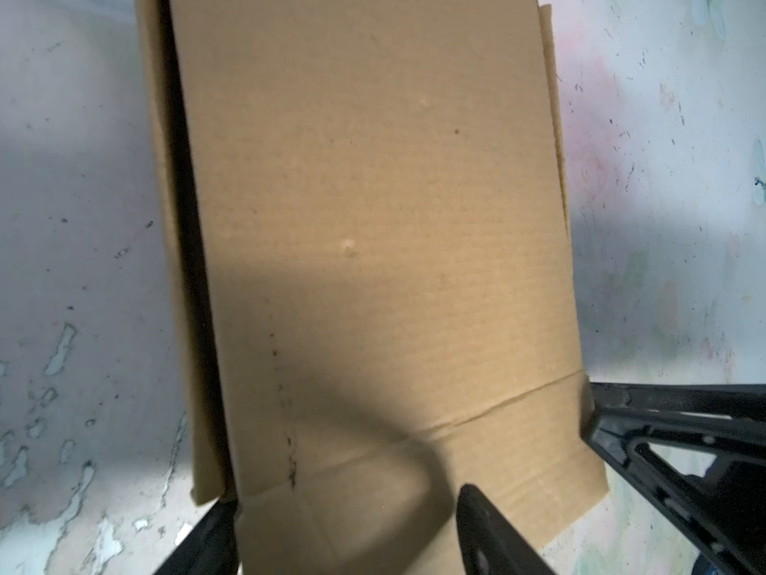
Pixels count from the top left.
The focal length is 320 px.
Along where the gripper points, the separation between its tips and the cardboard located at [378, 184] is 3.5 centimetres.
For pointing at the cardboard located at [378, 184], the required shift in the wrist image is up.
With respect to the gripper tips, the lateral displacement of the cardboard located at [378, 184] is 1.0 centimetres right.
